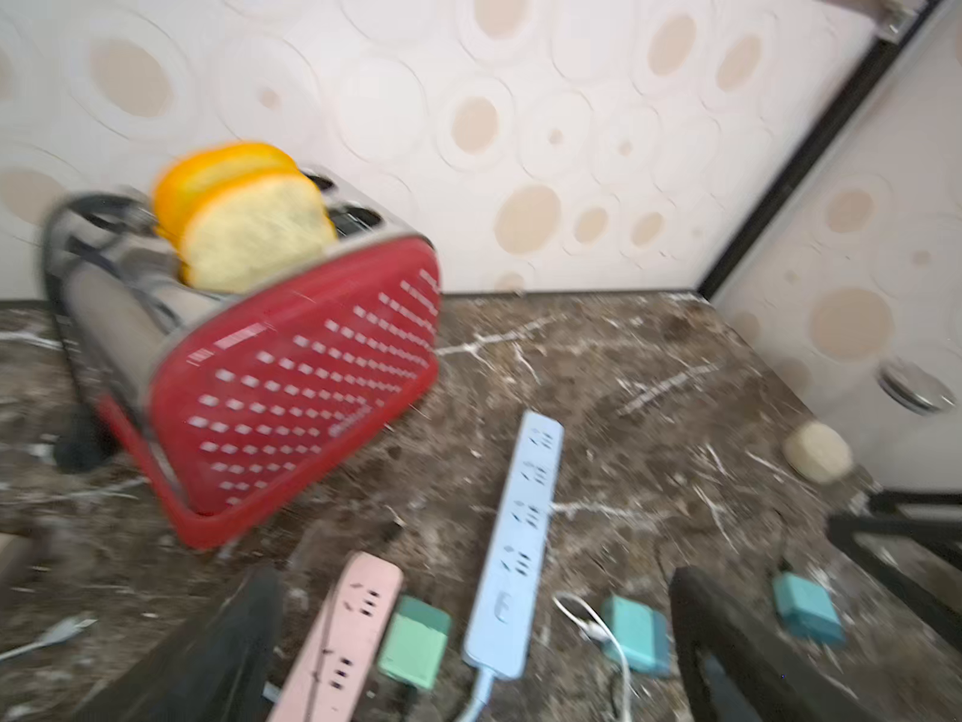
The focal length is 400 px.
[request] gripper has to go right for the green charger at <412, 650>? Yes or no?
[reply] No.
[request] hmm, the blue power strip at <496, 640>... left of my hand or right?
[reply] right
[request] tcp to the blue power strip along the approach axis, how far
[inches] Number only.
[reply] 4.7
